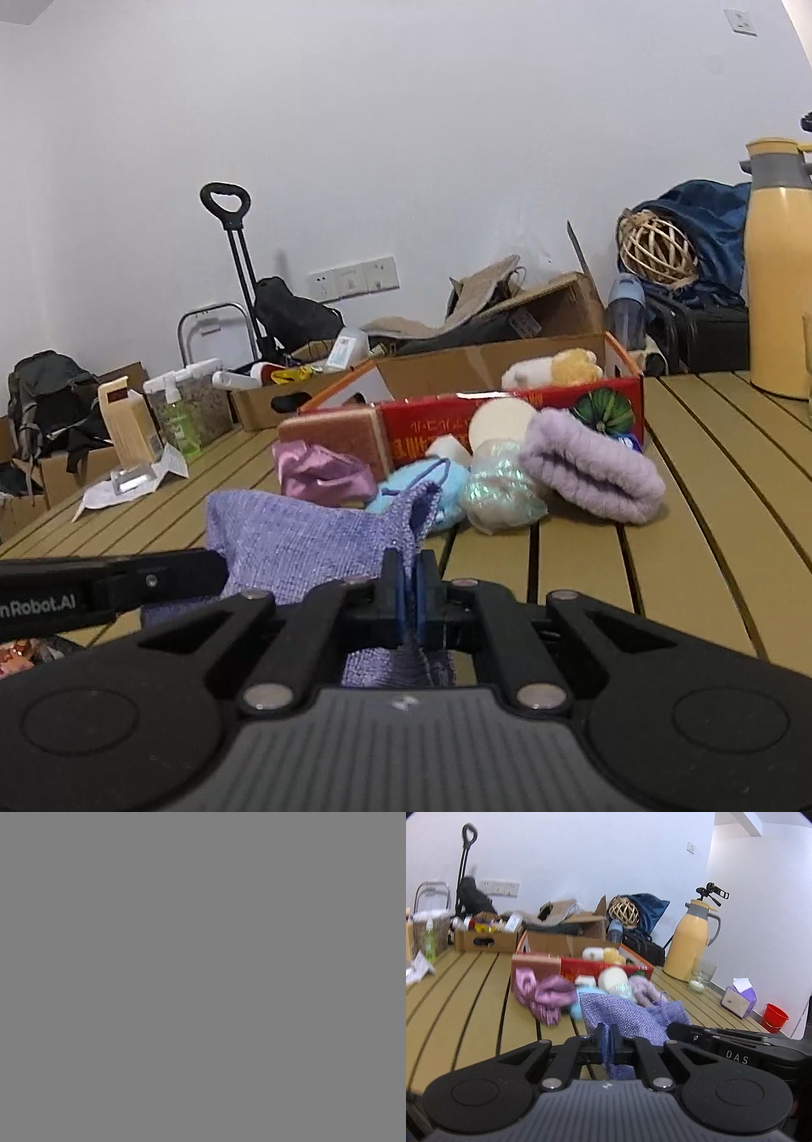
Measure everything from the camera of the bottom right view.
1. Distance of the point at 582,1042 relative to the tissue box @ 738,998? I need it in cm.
~56.9 cm.
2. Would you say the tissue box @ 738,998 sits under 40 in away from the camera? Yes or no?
Yes.
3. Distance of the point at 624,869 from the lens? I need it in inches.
~43.4 in.
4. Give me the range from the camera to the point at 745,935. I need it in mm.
~1809 mm.
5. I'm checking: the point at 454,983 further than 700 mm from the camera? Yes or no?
No.
